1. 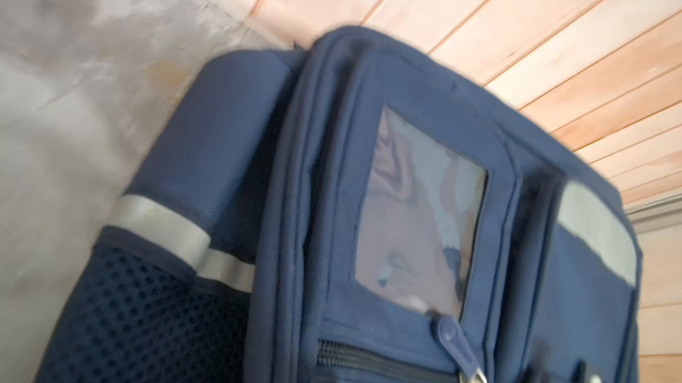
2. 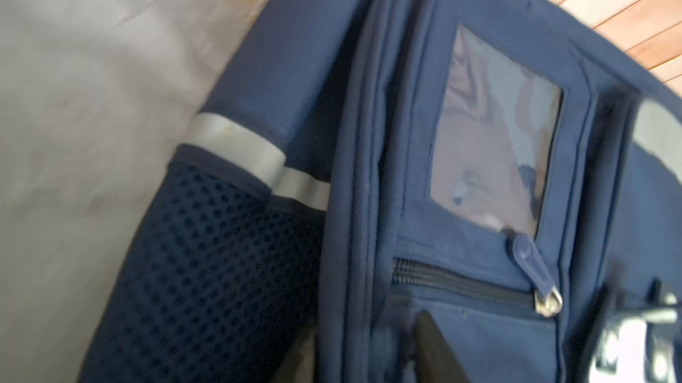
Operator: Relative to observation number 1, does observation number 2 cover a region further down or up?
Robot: down
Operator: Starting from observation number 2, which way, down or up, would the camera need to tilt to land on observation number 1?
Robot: up
